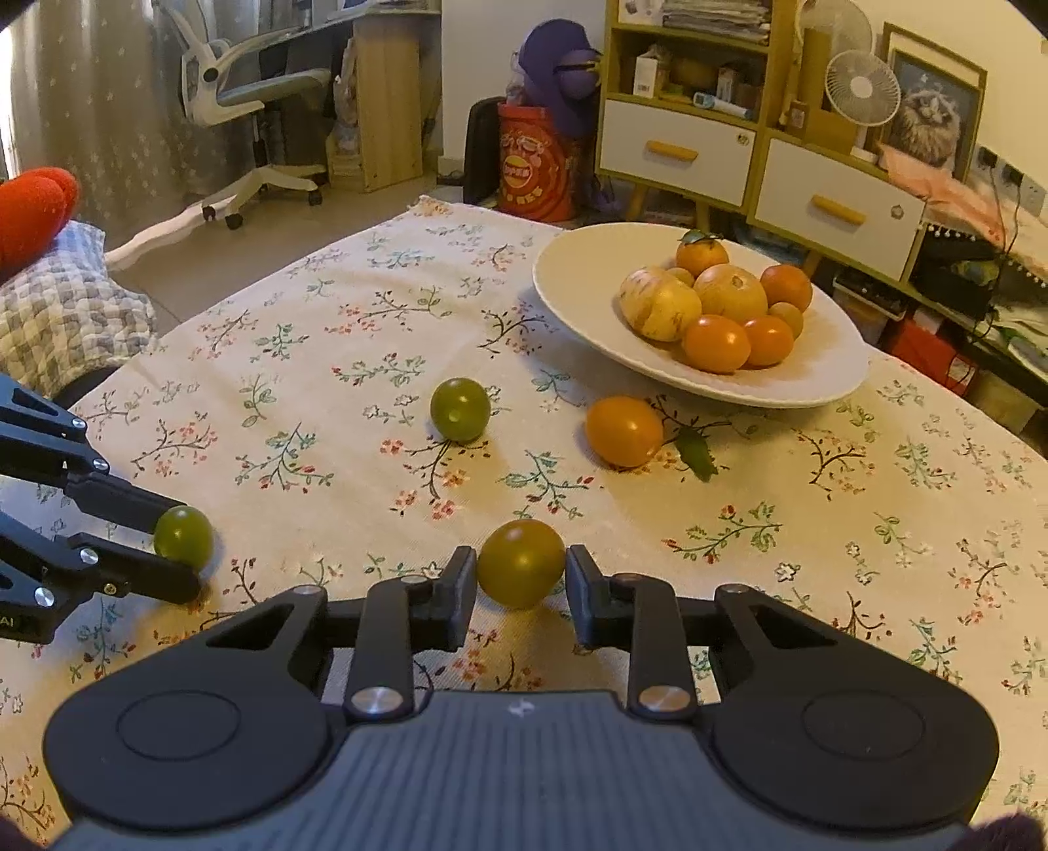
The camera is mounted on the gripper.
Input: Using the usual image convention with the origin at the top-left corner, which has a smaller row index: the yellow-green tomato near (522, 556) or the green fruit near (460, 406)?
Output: The green fruit.
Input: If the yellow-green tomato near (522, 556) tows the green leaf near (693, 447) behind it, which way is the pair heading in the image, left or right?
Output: Left.
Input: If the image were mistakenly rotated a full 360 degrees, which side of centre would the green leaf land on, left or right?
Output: Right.
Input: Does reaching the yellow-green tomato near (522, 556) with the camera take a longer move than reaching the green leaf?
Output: No.
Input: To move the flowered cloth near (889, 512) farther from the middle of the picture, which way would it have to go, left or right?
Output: Right.
